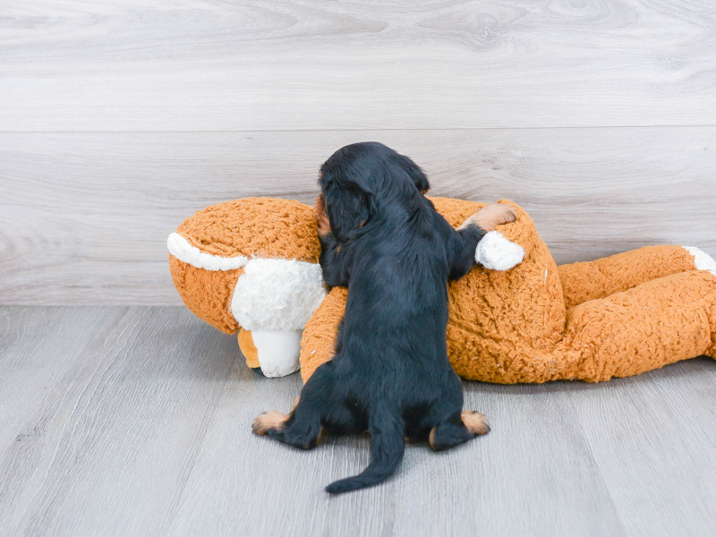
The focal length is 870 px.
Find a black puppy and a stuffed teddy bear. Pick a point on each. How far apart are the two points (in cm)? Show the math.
Black puppy: at (387, 315), depth ≈ 78.5 cm
Stuffed teddy bear: at (485, 305), depth ≈ 87.6 cm
Gap in the image plane ≈ 9.9 cm
Depth gap = 87.6 - 78.5 = 9.1 cm
Total distance = √(gap in the image plane² + depth gap²) = √(9.9² + 9.1²) = 13.4 cm
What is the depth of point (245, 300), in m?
0.876
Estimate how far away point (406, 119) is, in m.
1.005
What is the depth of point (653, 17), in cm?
97.1
